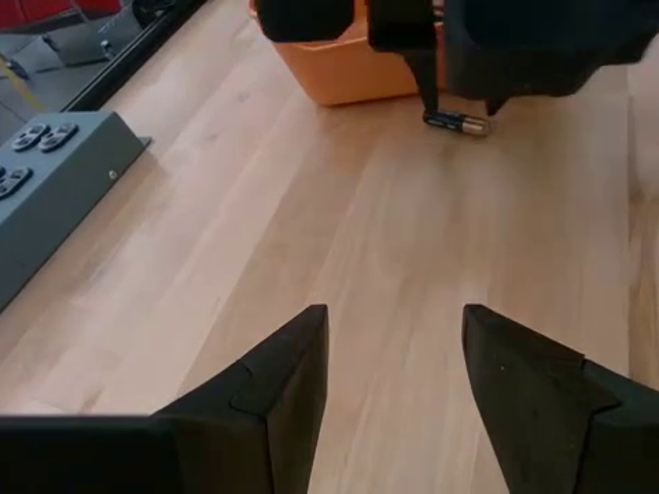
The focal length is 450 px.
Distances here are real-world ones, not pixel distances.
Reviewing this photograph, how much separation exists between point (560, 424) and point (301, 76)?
28.0cm

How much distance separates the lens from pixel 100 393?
23.3cm

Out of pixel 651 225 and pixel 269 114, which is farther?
pixel 269 114

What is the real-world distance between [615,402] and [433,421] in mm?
113

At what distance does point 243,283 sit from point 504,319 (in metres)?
0.172

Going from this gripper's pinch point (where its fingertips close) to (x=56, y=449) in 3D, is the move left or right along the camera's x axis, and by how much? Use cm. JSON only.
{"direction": "left", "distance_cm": 3.9}

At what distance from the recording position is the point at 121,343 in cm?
25.0

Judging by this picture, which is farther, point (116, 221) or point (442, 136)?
point (116, 221)

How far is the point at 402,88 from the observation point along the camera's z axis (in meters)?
0.286

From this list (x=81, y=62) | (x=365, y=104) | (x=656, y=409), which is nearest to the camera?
(x=656, y=409)

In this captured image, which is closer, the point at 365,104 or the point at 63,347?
the point at 63,347

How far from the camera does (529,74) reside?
5.02 inches

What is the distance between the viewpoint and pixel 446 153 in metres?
0.251

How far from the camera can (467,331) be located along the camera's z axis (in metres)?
0.103

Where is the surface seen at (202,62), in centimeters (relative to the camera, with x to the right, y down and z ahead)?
(-13.0, -19.1, 46.9)

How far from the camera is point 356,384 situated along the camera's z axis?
0.603 feet

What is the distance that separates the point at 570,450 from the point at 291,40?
175 millimetres

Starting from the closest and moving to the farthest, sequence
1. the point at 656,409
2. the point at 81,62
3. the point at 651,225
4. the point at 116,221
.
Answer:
1. the point at 656,409
2. the point at 651,225
3. the point at 116,221
4. the point at 81,62

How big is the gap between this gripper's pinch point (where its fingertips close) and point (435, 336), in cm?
8.2

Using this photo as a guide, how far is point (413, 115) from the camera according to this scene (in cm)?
28.4

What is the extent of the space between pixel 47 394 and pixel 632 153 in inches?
12.81

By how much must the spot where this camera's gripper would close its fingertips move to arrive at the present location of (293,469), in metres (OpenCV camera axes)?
(-0.024, 0.018, -0.033)

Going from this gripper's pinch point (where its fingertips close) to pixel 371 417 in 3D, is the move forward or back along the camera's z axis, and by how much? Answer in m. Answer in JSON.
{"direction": "forward", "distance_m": 0.064}

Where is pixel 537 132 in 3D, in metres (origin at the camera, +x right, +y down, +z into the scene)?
(0.114, -0.063, 0.236)

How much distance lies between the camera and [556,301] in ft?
0.570

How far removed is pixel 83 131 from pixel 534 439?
1.261 feet

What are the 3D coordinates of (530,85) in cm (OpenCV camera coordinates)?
(6.2, -4.9, 13.2)
